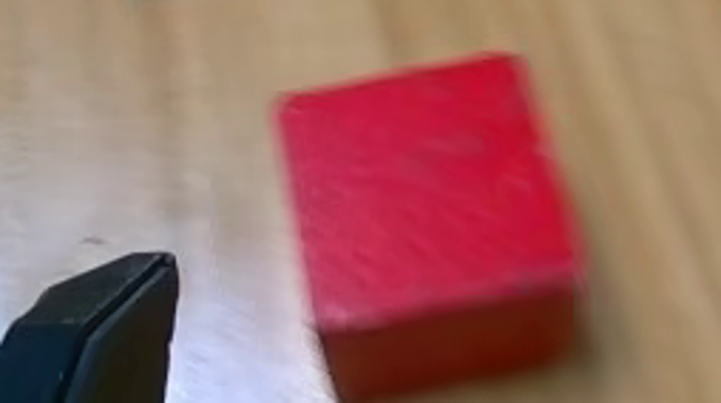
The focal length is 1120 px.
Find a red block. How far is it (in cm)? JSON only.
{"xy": [427, 219], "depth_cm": 16.0}
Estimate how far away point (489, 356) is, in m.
0.179
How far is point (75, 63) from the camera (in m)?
0.219
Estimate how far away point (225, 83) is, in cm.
21.6
